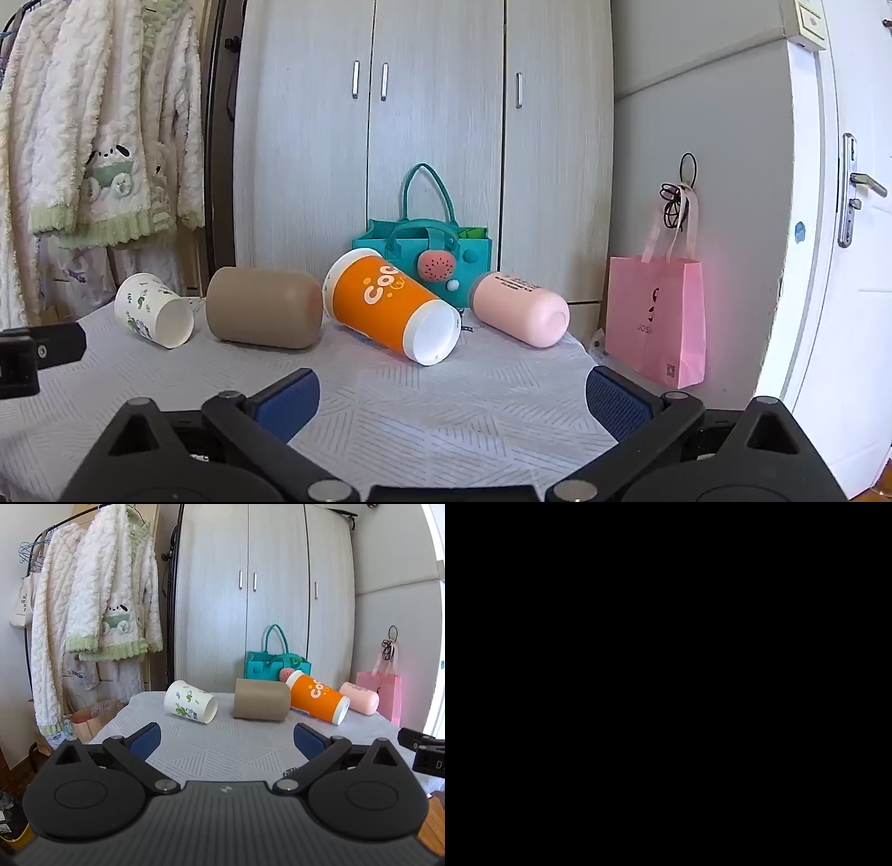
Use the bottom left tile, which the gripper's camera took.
Relative to the camera, the pink cup at (359, 698) sits at a depth of 41.8 cm.
Relative to the camera, the spot at pixel (216, 612) sits at a depth of 97.7 cm.
Relative to the camera, the teal felt bag at (275, 667) sits at a depth of 85.5 cm.
Relative to the camera, the grey patterned tablecloth at (222, 749) sits at a depth of 28.5 cm.
Relative to the camera, the tan cup at (261, 703) sits at a depth of 36.7 cm.
Relative to the camera, the orange cup at (318, 699) sits at a depth of 37.9 cm.
